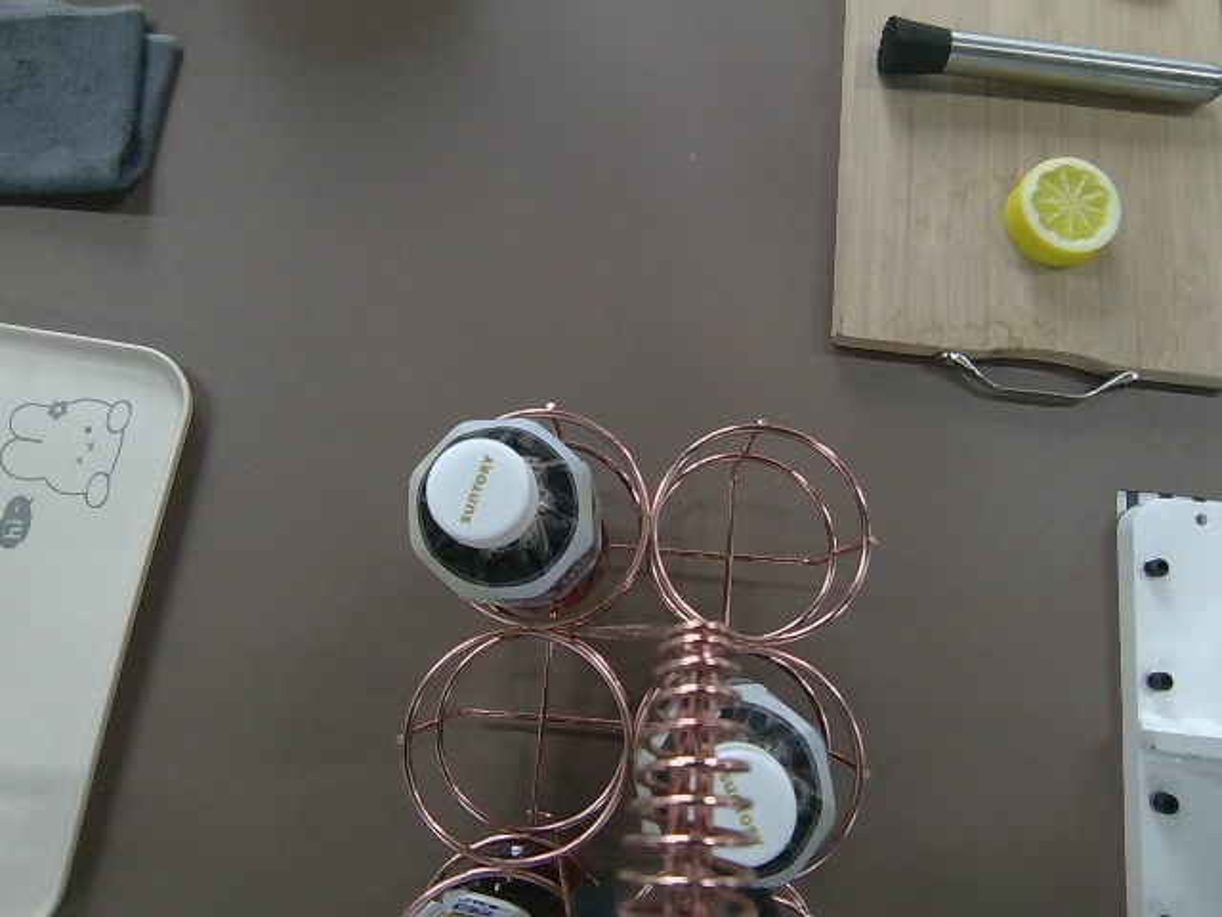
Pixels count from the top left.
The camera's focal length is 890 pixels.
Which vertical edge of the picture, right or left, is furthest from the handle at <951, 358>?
Left
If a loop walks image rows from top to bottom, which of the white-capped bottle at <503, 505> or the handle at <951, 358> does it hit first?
The handle
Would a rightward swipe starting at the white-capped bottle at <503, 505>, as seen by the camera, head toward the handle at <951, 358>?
Yes
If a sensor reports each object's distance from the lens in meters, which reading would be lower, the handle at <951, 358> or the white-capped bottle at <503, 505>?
The white-capped bottle
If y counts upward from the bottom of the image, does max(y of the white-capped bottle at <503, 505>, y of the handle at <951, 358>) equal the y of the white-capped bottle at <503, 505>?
No
